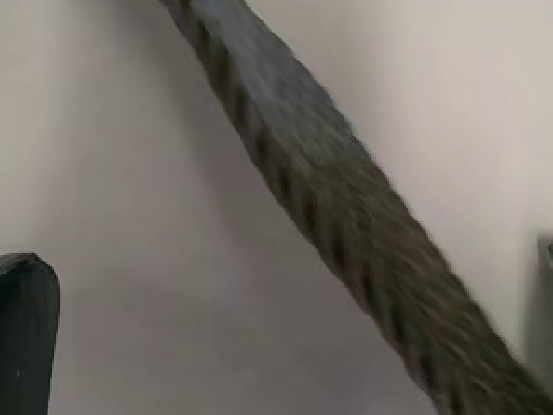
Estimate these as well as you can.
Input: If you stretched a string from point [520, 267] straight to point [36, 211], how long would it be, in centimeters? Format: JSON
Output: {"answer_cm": 7.1}
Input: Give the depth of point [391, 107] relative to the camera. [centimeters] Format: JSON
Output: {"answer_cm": 10.6}
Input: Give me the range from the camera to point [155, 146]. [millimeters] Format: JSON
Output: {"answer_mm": 107}
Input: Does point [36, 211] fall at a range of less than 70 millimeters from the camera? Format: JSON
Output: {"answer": false}
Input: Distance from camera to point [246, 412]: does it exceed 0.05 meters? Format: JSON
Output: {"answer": true}
